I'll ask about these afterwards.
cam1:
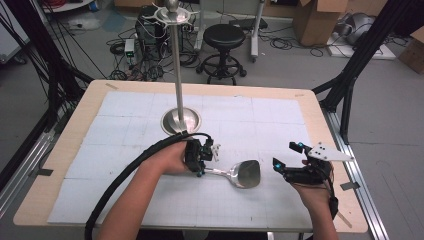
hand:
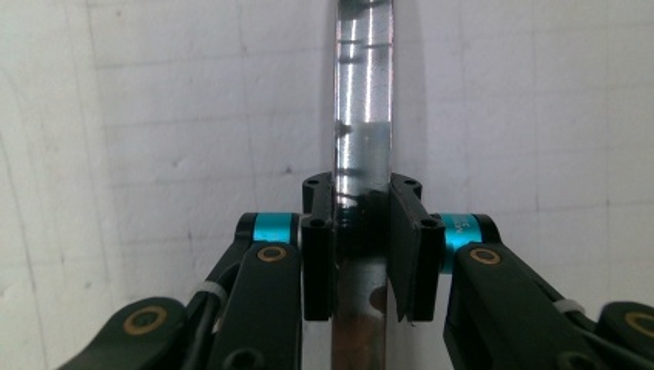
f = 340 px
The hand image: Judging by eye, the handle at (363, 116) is 9cm from the camera.
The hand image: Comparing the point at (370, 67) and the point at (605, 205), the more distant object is the point at (605, 205).
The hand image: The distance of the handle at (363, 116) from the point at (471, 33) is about 5cm.
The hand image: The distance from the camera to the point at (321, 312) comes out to 7cm.
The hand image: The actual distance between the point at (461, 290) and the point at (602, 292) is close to 9cm.
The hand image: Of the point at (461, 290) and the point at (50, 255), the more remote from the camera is the point at (50, 255).
